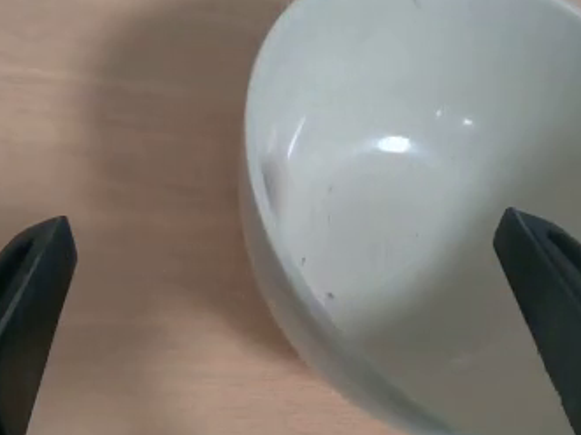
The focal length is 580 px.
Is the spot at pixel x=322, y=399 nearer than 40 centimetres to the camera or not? yes
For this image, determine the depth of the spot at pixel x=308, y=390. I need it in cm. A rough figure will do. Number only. 18
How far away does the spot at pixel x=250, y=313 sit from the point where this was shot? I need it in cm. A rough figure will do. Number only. 18
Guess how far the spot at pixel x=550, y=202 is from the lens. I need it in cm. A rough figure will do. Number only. 20
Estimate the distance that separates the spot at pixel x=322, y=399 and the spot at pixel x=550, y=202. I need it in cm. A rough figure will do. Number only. 10
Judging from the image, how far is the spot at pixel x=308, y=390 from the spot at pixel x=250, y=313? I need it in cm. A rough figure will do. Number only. 3
